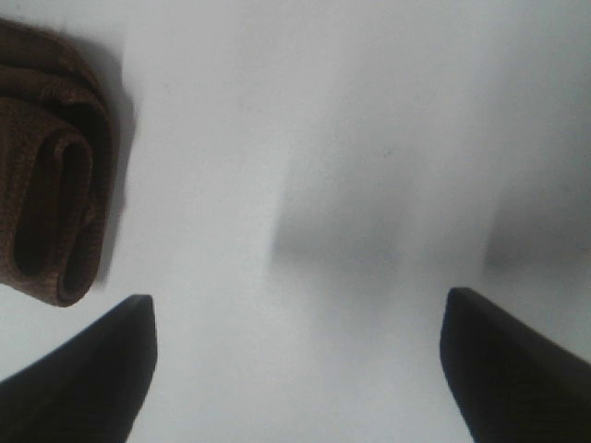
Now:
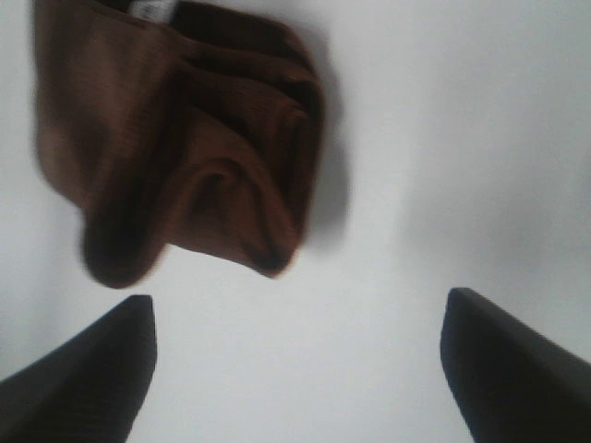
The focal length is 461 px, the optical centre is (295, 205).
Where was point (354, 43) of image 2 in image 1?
[145, 62]
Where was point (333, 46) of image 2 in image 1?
[125, 65]
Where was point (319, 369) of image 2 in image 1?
hidden
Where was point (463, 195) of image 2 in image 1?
[267, 222]
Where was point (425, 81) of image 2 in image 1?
[220, 104]
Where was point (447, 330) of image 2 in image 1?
on the gripper
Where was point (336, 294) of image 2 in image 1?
hidden
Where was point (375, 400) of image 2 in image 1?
out of view
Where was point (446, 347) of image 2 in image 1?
on the gripper
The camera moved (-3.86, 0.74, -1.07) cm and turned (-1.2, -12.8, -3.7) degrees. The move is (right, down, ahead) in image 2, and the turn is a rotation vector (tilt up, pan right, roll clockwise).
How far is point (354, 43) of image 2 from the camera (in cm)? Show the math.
In image 1: (145, 62)
Lens distortion: small
With the camera's turn undone = (145, 62) rotated by (1.2, 12.8, 3.7) degrees = (261, 52)
Shift in x = 261 - 354 = -93 px
Pixels from centre = 261 - 295 = -34 px
Depth = (focal length * move right - pixels from centre * move ahead) / shift = (461 * (-3.86) - (-34) * (-1.07)) / (-93) = (-1779.46 - 36.38) / (-93) = -1815.84 / (-93) = 19.5 cm
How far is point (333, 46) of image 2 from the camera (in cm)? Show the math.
In image 1: (125, 65)
Lens distortion: small
With the camera's turn undone = (125, 65) rotated by (1.2, 12.8, 3.7) degrees = (243, 55)
Shift in x = 243 - 333 = -90 px
Pixels from centre = 243 - 295 = -52 px
Depth = (focal length * move right - pixels from centre * move ahead) / shift = (461 * (-3.86) - (-52) * (-1.07)) / (-90) = (-1779.46 - 55.64) / (-90) = -1835.1 / (-90) = 20.4 cm
